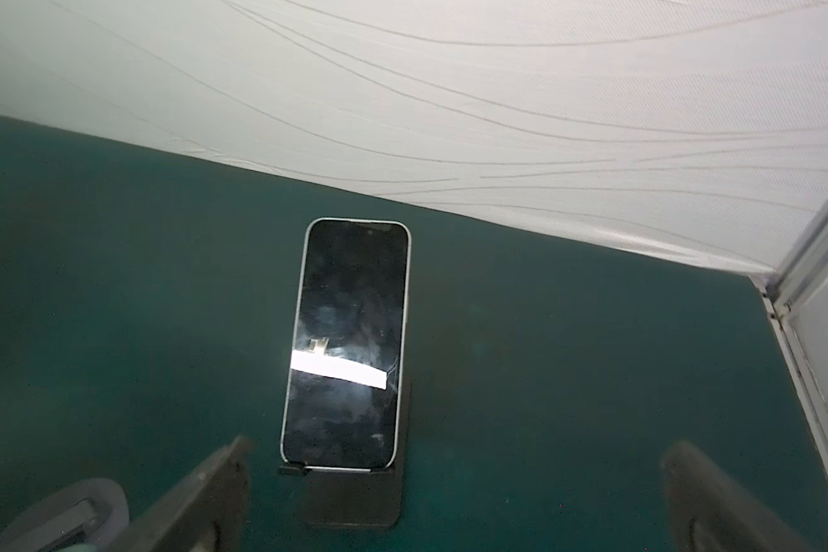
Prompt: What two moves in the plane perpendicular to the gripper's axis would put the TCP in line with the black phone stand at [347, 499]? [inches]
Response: 3.0 inches to the left / 8.6 inches down

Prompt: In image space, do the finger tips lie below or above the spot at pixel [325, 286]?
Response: Below

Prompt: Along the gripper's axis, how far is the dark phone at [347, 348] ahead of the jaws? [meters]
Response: About 0.153 meters

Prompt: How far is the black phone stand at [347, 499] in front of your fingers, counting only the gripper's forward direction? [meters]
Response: About 0.132 meters

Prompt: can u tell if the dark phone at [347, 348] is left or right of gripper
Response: Left

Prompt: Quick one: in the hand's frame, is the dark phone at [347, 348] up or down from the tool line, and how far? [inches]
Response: 4.1 inches down

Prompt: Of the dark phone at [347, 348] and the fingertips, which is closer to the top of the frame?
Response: The dark phone at [347, 348]

